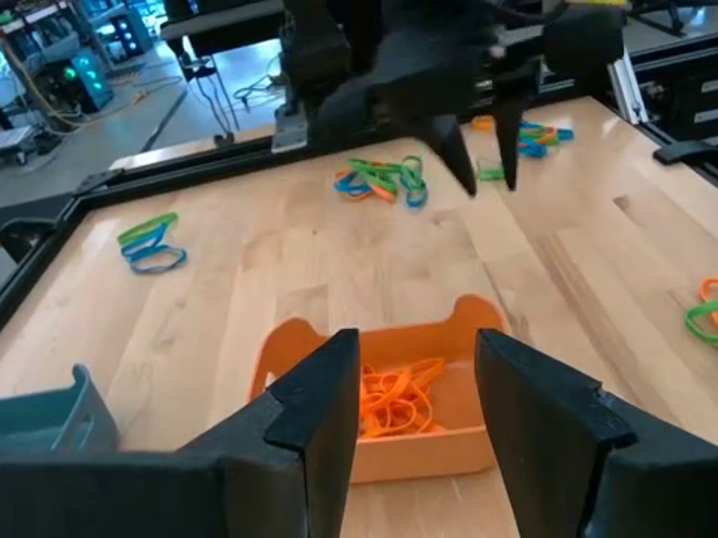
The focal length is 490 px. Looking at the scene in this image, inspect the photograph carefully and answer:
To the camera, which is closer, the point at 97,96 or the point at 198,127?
the point at 198,127

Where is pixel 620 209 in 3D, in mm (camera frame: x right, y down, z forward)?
(242, -55, 439)

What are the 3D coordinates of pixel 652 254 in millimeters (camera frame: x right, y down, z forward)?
(240, -12, 384)

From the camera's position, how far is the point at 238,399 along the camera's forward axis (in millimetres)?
364

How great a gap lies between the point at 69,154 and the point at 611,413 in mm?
4278

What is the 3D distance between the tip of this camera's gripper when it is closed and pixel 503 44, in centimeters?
21.0

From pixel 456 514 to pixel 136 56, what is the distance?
6012 millimetres

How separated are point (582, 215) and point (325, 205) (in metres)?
0.276

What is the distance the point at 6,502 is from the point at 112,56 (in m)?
5.891

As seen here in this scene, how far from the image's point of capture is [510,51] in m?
0.259

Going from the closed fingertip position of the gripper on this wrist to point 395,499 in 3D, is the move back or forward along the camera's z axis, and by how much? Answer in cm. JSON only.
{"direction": "forward", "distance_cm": 16.7}

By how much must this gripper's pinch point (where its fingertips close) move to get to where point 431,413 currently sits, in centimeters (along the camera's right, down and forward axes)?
(3.1, 6.9, 18.9)

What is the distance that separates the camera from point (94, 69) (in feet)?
14.302

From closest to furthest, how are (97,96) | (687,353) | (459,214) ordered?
(687,353) < (459,214) < (97,96)

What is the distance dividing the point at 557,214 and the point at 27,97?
15.333 feet

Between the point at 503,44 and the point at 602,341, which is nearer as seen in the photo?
the point at 503,44

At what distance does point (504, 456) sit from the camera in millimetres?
90

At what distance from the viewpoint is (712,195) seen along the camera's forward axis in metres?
0.423

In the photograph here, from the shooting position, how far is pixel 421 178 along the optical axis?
553mm

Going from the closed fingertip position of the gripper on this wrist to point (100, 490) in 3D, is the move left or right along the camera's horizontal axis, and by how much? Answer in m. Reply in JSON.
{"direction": "left", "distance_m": 0.033}

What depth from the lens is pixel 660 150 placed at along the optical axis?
19.29 inches

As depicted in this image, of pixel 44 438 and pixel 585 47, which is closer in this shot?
pixel 585 47

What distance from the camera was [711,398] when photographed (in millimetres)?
279

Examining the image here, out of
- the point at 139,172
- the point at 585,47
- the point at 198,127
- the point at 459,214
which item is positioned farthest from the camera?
the point at 198,127

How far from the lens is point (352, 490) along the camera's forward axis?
0.287 meters

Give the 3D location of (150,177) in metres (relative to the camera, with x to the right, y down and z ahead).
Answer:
(-0.301, -0.133, 0.711)

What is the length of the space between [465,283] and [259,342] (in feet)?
0.592
